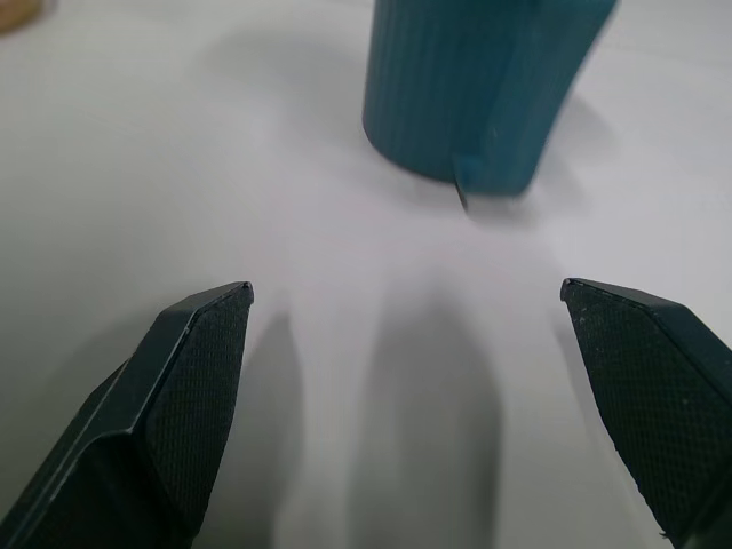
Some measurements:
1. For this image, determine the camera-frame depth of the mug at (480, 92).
12.9 cm.
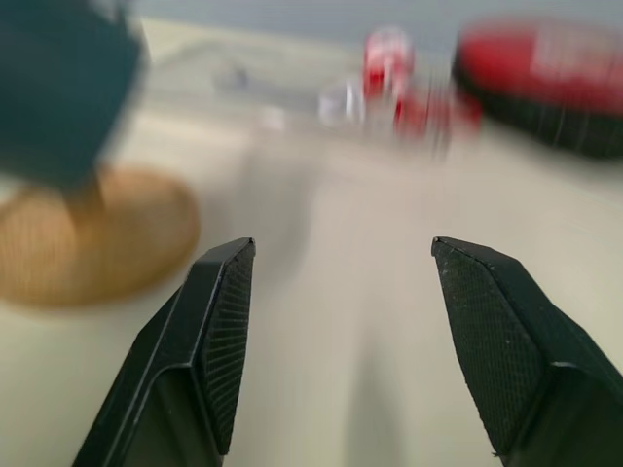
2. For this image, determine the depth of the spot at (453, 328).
9.0 cm.
